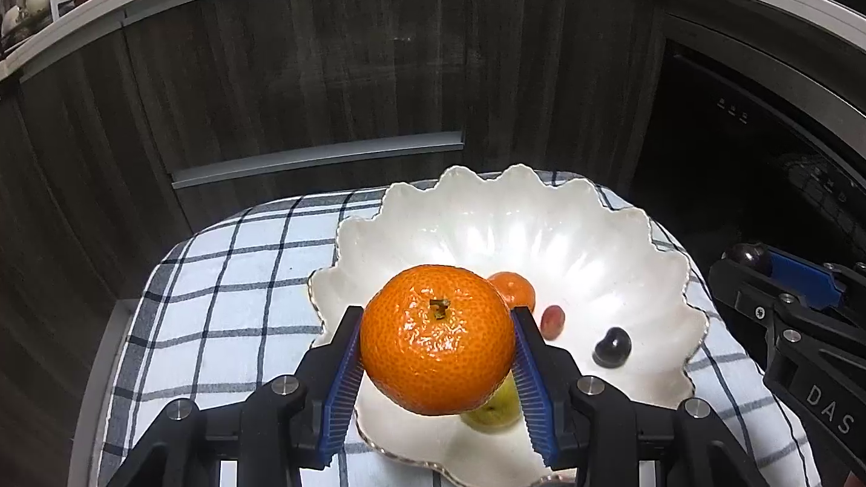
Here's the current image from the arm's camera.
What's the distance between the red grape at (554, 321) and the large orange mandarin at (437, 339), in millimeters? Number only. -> 208
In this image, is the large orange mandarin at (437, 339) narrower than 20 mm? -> No
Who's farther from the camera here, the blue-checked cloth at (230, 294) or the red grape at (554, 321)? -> blue-checked cloth
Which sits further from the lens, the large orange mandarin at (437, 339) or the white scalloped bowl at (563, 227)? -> white scalloped bowl
